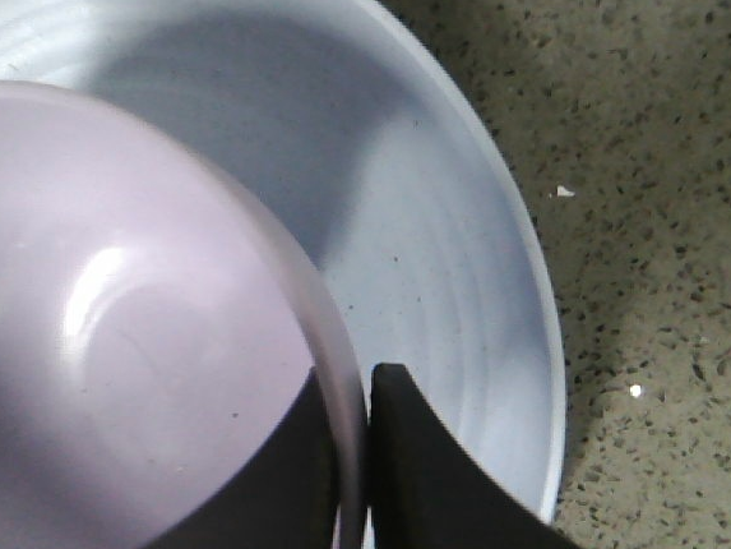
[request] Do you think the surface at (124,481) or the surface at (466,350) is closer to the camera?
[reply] surface at (466,350)
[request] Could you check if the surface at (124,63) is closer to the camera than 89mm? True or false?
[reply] False
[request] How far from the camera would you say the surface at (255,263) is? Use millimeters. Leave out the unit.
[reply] 147
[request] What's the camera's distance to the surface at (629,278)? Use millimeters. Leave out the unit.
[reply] 156
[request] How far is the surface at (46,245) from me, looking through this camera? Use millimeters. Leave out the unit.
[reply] 157
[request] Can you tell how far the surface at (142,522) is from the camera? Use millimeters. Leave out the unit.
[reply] 170
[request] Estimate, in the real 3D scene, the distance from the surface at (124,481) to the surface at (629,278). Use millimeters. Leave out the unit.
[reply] 141
